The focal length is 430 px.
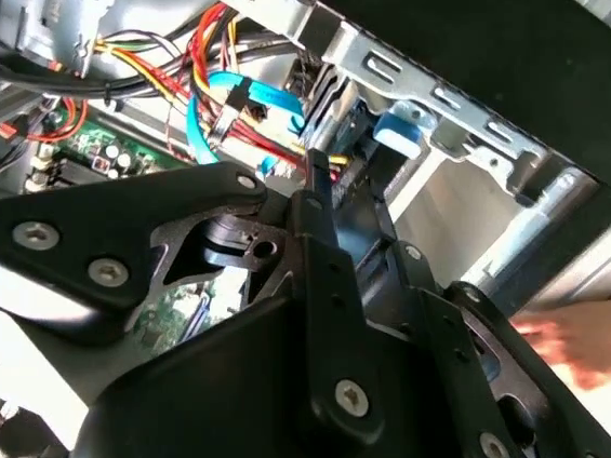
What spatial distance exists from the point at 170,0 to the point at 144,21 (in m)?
0.022

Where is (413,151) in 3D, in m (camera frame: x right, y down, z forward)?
(0.038, -0.027, 0.149)

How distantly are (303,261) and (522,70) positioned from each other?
0.297 ft

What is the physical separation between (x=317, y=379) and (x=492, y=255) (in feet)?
0.420

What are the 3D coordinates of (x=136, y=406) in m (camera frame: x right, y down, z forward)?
(-0.022, 0.023, 0.057)

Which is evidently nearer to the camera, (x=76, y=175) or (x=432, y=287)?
(x=432, y=287)

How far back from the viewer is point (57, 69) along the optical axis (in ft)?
0.778

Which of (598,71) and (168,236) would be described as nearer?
(168,236)

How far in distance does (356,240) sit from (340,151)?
0.139 feet

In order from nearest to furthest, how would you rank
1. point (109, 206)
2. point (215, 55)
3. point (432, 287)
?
point (109, 206) < point (432, 287) < point (215, 55)

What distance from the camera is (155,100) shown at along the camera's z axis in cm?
30.0

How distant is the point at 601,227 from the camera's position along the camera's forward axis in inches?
6.00

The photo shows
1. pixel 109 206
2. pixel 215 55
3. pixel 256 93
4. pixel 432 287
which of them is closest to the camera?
pixel 109 206

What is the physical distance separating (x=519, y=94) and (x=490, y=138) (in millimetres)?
18

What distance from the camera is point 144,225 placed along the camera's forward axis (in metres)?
0.081

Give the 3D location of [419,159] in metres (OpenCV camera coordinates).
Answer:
(0.044, -0.027, 0.163)

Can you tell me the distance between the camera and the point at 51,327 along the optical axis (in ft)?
0.222

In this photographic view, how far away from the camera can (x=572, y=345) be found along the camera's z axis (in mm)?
378

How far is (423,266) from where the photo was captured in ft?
0.396

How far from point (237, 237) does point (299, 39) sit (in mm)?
63

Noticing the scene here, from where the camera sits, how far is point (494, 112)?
0.131 metres

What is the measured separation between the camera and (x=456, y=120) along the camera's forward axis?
0.451ft

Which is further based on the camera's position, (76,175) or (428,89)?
(76,175)
